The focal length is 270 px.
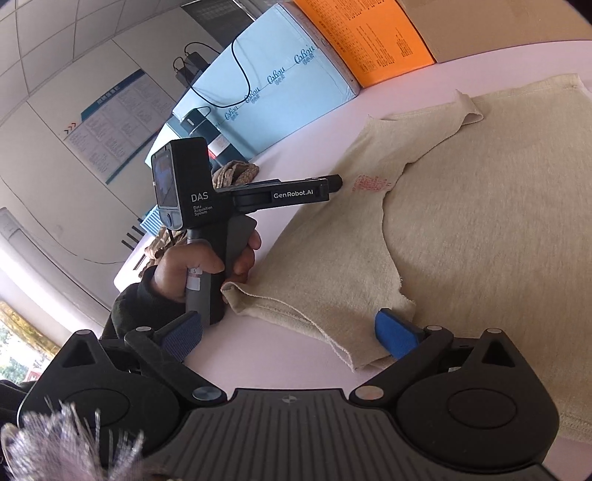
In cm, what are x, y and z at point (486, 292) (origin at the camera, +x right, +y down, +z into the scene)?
(10.8, 2.5, 11.9)

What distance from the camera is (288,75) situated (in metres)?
0.558

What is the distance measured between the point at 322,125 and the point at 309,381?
0.526 metres

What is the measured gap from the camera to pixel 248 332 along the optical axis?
23.8cm

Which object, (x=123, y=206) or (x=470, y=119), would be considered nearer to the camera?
(x=470, y=119)

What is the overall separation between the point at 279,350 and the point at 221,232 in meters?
0.127

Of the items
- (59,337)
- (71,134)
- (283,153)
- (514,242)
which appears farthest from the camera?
(71,134)

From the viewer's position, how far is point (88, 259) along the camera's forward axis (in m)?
2.047

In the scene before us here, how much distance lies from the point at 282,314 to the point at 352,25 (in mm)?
583

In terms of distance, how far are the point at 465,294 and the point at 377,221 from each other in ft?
0.354

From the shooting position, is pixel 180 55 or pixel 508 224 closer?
pixel 508 224

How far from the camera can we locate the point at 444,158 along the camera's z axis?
0.214m

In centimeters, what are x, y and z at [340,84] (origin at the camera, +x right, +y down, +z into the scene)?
(12.2, -36.6, 53.7)

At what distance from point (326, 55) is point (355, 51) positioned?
68 millimetres

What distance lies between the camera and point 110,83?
7.046 feet

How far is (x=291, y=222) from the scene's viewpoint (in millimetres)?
325

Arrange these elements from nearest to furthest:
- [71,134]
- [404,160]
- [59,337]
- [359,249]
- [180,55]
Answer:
[359,249] → [404,160] → [59,337] → [71,134] → [180,55]

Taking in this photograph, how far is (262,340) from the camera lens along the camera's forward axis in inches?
8.58

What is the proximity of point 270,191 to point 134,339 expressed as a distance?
0.590 feet

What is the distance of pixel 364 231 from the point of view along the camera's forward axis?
0.225 metres

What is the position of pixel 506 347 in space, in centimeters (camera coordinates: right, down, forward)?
(7.0, 3.2, 6.3)

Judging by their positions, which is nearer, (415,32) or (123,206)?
(415,32)

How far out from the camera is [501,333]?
0.071 m
